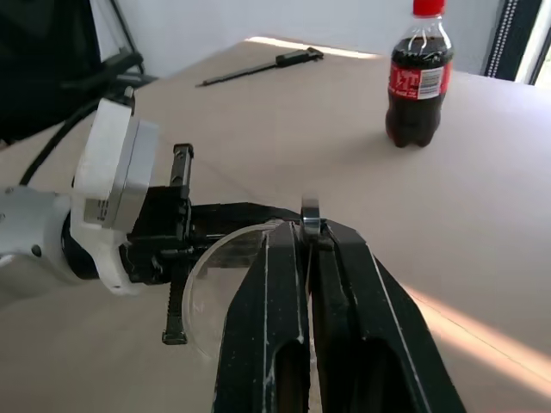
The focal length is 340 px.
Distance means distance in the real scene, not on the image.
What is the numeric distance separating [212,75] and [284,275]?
654mm

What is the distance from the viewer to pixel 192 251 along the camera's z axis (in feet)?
0.62

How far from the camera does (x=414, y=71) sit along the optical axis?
337 millimetres

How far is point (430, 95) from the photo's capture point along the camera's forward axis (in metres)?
0.35

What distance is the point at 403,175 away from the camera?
36.9cm

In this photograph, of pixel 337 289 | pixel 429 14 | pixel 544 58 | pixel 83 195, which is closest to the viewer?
pixel 337 289

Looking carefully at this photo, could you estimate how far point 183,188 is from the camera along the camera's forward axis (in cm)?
19.9

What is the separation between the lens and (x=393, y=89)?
36.3cm

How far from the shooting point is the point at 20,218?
0.20m

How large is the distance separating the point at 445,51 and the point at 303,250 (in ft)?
1.10

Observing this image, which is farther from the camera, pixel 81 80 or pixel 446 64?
pixel 81 80

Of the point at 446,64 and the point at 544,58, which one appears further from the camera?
the point at 544,58

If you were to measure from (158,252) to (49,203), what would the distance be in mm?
77

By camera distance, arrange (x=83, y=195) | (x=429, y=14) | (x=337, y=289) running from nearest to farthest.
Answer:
1. (x=337, y=289)
2. (x=83, y=195)
3. (x=429, y=14)

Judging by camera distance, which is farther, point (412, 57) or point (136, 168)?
point (412, 57)

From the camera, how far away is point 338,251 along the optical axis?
74 mm

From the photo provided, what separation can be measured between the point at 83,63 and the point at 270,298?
1.15 m

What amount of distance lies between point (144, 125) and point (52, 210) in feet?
0.27

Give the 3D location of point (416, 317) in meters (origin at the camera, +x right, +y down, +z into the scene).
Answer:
(0.026, 0.020, 0.061)

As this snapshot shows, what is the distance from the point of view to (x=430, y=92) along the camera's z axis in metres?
0.35

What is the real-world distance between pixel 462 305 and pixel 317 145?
248 millimetres

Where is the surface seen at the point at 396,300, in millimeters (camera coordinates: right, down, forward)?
(23, 17, 63)

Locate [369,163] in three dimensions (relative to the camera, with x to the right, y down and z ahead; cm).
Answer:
(11.4, -5.0, 39.1)
